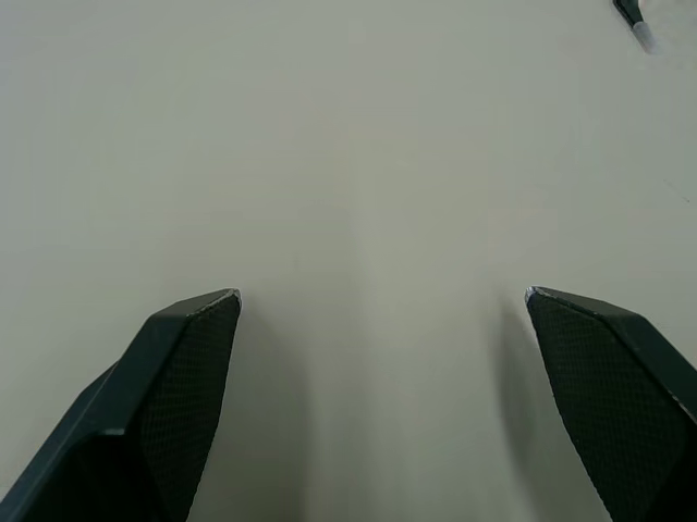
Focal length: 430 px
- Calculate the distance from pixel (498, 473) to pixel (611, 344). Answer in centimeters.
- 4.0 cm
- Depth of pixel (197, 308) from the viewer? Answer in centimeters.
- 7.9 cm
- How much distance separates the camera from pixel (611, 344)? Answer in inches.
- 2.7 in
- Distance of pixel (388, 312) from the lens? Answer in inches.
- 4.3 in
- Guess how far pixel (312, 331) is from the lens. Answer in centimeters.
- 10.4 cm
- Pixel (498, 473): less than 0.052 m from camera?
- No
